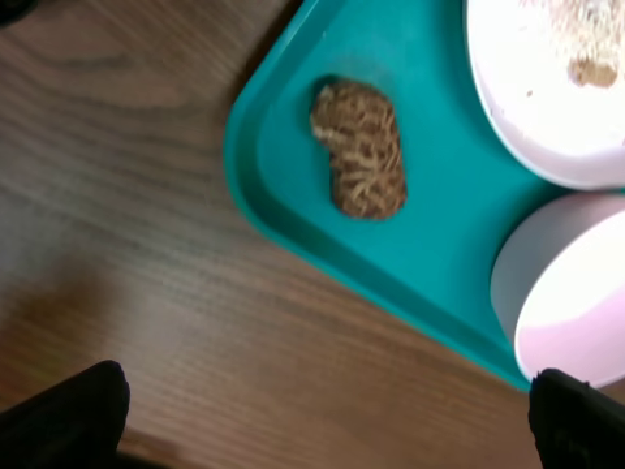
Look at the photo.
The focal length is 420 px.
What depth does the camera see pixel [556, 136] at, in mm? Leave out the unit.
214

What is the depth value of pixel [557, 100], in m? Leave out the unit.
0.206

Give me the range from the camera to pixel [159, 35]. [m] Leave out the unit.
0.173

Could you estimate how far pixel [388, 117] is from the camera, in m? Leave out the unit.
0.178

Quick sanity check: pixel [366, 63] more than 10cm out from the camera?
yes

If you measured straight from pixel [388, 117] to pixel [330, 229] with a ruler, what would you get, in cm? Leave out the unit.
6.8

